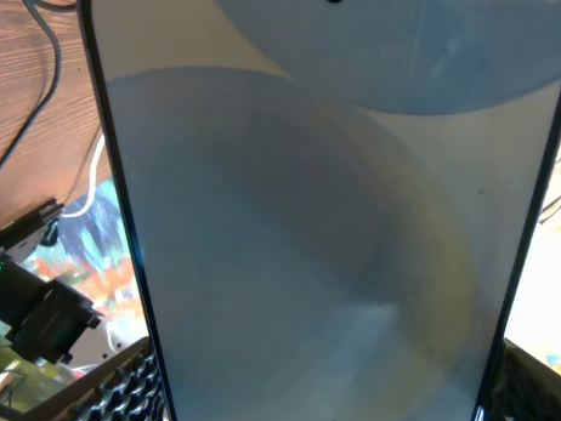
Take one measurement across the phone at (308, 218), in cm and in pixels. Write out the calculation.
Physical size: about 7.6 cm
Edge pixels: (124, 218), (537, 218)
Size in pixels = 537 - 124 = 413 px
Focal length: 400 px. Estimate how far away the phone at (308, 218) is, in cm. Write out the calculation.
Depth = focal length * physical size / size in pixels = 400 * 7.6 / 413 = 7.4 cm
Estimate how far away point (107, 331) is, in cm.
47.3
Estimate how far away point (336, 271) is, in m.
0.078
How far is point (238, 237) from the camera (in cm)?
7.6
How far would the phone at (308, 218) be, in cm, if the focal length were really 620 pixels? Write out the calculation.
Depth = focal length * physical size / size in pixels = 620 * 7.6 / 413 = 11.4 cm
